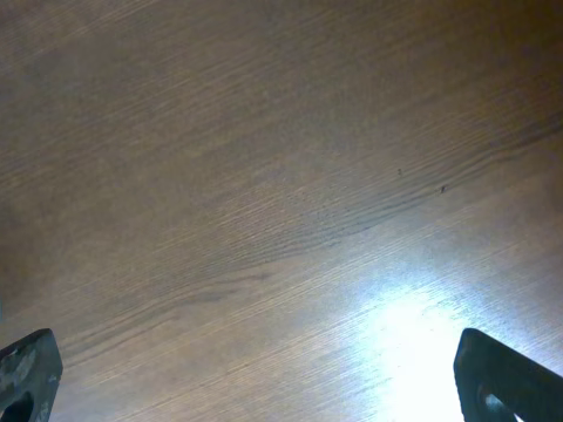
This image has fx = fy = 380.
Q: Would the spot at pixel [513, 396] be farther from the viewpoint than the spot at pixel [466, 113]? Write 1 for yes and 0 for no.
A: 0
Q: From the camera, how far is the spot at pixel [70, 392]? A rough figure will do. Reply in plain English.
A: Roughly 360 mm from the viewpoint.
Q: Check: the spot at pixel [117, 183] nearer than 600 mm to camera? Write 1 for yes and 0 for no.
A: 1
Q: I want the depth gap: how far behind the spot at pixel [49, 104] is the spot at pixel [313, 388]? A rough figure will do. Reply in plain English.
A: The spot at pixel [313, 388] is 52 mm farther back.
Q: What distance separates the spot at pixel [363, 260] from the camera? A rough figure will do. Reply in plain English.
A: Around 379 mm.
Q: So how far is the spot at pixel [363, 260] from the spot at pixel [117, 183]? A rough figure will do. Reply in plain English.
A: I get 246 mm.
